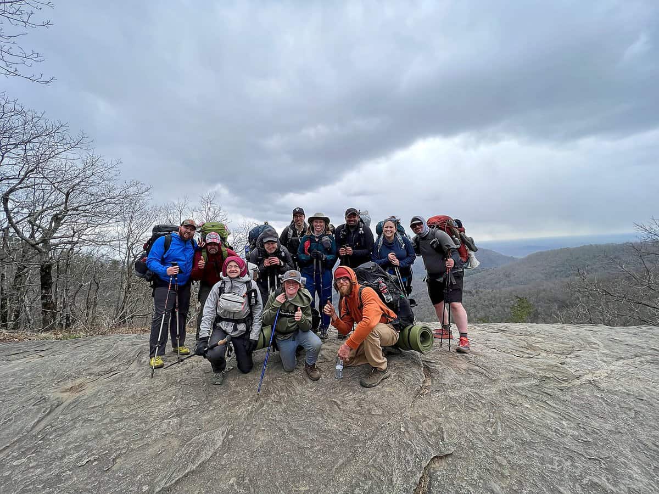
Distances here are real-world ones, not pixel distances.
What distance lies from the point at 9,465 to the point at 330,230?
5799mm

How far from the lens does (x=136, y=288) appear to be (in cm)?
1700

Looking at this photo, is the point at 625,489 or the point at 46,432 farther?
the point at 46,432

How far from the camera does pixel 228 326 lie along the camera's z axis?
4.63m

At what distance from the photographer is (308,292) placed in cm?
489

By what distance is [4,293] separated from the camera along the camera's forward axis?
453 inches

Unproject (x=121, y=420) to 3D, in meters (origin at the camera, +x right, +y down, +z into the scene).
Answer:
(-2.83, 2.36, 3.77)

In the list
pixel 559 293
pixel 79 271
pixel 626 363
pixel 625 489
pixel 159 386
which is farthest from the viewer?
pixel 559 293

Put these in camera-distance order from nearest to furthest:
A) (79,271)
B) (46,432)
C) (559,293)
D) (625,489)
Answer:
(625,489), (46,432), (79,271), (559,293)

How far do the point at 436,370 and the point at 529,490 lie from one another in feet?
6.81

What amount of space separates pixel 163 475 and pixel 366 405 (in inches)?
96.5

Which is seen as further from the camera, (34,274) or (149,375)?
(34,274)

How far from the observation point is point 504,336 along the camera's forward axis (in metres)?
7.12

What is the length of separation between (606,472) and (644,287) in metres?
24.9

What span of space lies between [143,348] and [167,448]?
3.96 meters

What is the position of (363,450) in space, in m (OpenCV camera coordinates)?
(0.38, 2.31, 3.15)

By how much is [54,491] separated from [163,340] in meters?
2.80

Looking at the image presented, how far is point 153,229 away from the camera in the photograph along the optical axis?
5.64 m

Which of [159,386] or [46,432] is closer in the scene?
[46,432]

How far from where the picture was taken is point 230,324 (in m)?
4.65

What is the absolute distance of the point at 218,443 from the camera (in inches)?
130

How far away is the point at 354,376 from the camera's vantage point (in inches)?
182

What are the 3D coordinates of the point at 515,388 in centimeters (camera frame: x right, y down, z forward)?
(288, 219, 429)
